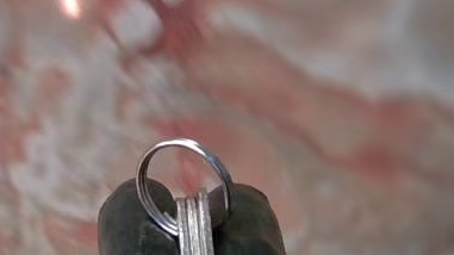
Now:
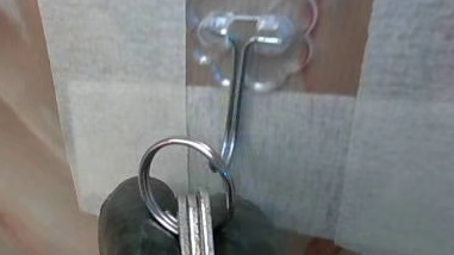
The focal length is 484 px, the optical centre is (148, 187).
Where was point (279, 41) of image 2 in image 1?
out of view
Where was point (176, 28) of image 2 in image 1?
out of view
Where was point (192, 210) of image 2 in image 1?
moved
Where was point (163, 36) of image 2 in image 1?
out of view
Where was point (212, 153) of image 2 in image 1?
moved
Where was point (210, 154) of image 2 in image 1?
moved
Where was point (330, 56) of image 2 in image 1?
out of view
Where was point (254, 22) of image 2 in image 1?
out of view
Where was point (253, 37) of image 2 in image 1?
out of view
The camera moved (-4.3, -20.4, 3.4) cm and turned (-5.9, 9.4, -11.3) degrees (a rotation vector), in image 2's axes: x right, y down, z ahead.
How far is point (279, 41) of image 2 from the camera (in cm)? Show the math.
Same point in image 1: out of view, so can't triangulate
Depth by eye ~ 8.4 cm
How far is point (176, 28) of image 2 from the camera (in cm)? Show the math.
Same point in image 1: out of view, so can't triangulate
Depth by eye ~ 9.1 cm
